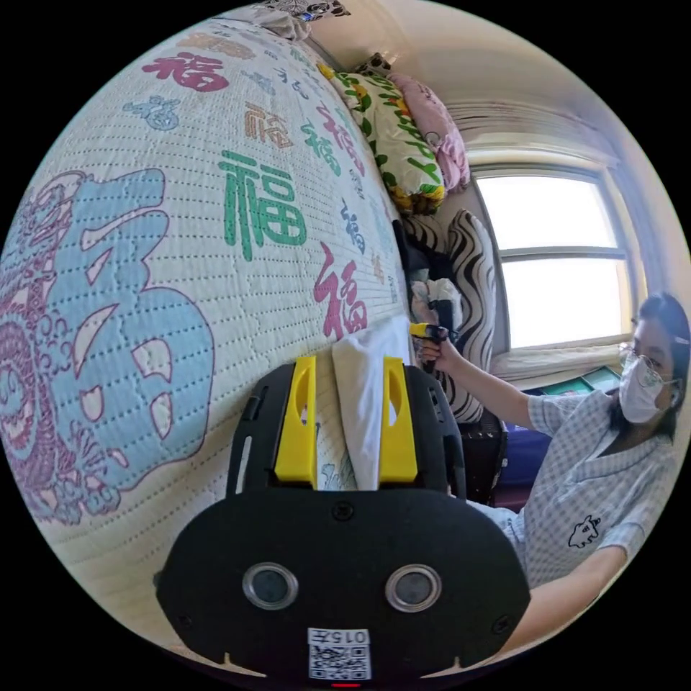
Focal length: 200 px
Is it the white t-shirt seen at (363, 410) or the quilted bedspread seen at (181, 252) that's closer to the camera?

The quilted bedspread.

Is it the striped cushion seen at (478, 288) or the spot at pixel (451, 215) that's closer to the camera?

The striped cushion seen at (478, 288).

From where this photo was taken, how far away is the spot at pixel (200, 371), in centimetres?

Approximately 9.8 cm.

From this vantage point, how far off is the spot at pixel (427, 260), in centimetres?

Approximately 76.4 cm.

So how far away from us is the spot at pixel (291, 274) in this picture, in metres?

Approximately 0.171 m.

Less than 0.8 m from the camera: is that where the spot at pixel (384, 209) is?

Yes.

